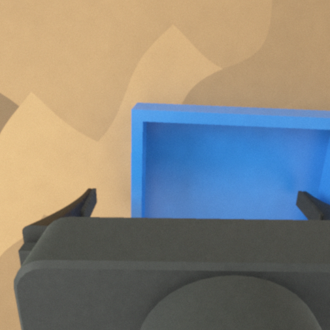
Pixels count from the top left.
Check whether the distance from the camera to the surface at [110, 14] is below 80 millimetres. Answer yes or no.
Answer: no
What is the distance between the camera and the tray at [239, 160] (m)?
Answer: Maybe 0.171 metres.
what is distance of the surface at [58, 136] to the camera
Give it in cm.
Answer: Maybe 17.4 centimetres.
